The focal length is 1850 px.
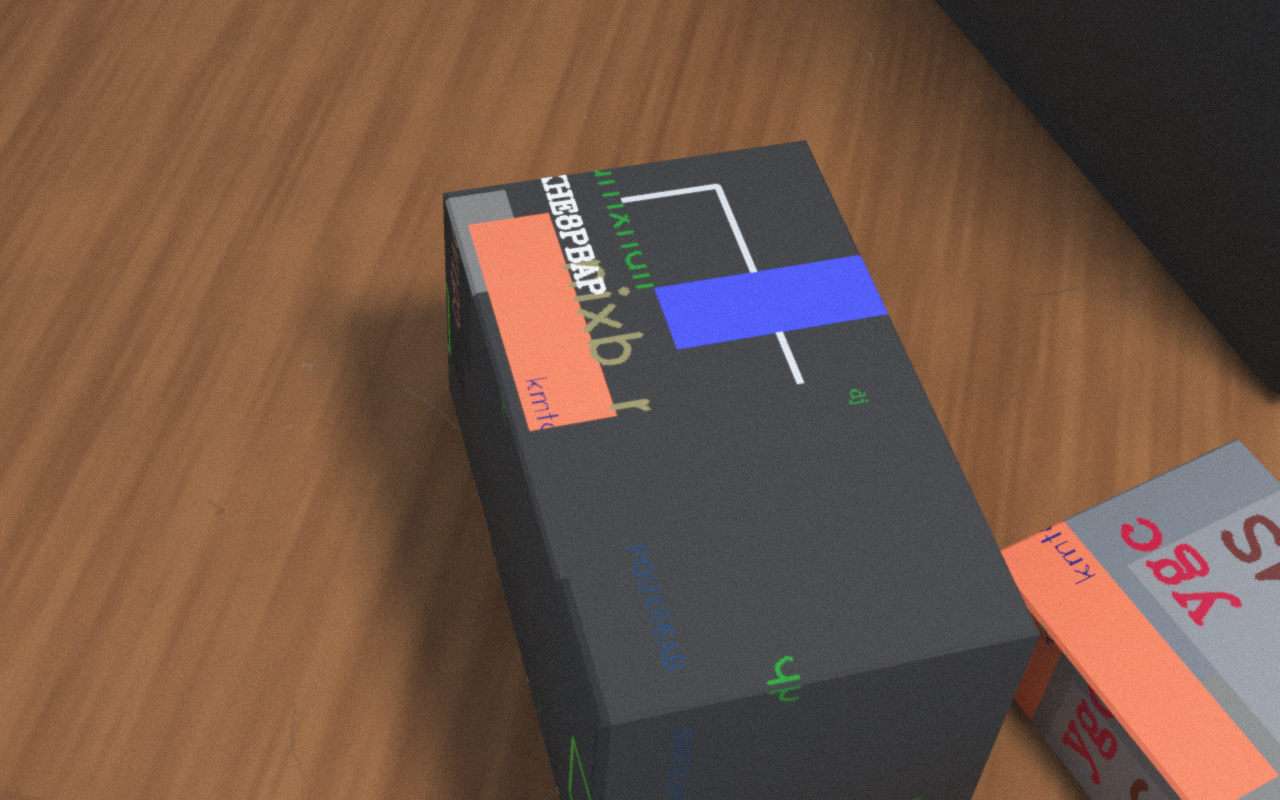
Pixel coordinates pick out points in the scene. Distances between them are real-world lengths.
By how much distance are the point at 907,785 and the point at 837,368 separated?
81mm

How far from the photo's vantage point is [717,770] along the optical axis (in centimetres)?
32.8

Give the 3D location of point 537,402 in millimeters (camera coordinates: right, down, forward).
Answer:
(-19, 0, 346)

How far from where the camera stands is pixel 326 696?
0.377m

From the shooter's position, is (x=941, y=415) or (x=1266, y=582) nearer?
(x=1266, y=582)

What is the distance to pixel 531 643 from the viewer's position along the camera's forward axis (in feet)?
1.200

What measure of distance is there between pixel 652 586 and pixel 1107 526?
11.0cm

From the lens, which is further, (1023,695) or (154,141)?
(154,141)

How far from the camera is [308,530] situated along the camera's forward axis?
15.84 inches

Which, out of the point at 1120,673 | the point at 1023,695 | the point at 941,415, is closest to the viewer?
the point at 1120,673

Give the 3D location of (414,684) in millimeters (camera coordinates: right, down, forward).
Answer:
(-46, 58, 380)

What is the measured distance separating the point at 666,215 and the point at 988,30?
6.58 inches

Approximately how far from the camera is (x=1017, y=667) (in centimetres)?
32.8

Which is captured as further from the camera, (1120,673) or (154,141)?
(154,141)

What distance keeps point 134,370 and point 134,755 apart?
0.100 m

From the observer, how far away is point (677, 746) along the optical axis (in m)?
0.317

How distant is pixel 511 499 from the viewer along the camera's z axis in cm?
35.9

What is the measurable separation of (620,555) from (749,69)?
22.0 centimetres

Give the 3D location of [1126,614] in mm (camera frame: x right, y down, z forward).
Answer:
(96, 42, 366)

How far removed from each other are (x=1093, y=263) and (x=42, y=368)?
25.7 cm

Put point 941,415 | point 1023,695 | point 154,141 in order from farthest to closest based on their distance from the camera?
point 154,141
point 941,415
point 1023,695

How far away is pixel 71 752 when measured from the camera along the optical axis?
0.365 meters

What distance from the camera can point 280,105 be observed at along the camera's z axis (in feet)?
1.601
